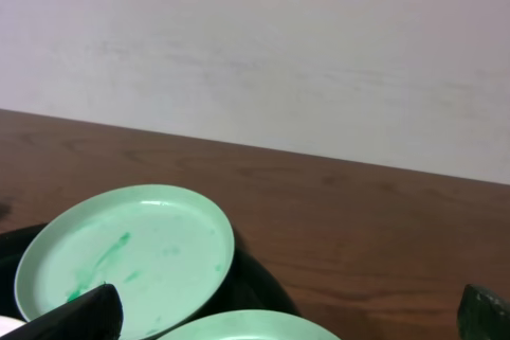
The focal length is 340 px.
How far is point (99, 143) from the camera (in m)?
0.567
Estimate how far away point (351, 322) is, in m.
0.299
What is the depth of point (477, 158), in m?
0.562
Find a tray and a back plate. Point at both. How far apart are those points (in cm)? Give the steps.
Tray: pixel (260, 286), depth ≈ 31.0 cm
Back plate: pixel (128, 260), depth ≈ 31.8 cm
Gap in the image plane ≈ 12.5 cm
Depth gap = 31.8 − 31.0 = 0.8 cm
Total distance = √(gap in the image plane² + depth gap²) = √(12.5² + 0.8²) = 12.5 cm
